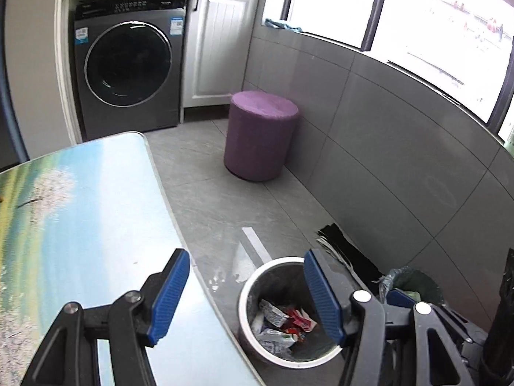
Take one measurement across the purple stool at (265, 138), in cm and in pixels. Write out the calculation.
True size ≈ 28.0 cm
Endpoints: (228, 127), (288, 145)
Size in pixels = √((288 - 228)² + (145 - 127)²) = 63 px
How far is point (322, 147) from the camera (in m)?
0.935
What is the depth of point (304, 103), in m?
0.961
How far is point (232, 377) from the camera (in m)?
0.148
